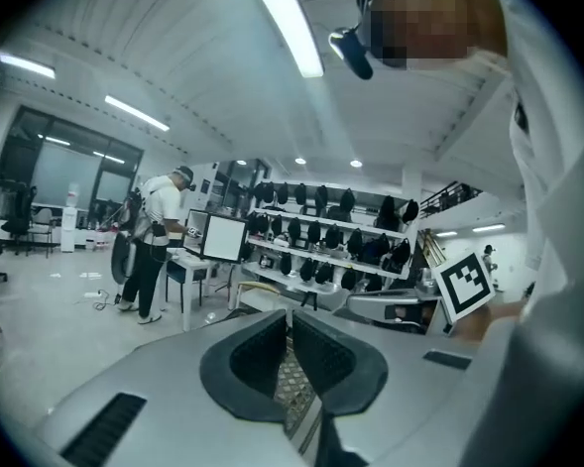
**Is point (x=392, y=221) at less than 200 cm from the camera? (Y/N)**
Y.

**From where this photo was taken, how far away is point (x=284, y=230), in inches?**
~74.4 in.

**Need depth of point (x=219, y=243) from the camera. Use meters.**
~1.350 m.

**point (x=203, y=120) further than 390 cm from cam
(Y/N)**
N.

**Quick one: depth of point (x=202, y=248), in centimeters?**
~128.9 cm.

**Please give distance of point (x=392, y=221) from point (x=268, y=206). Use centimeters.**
~152.5 cm.

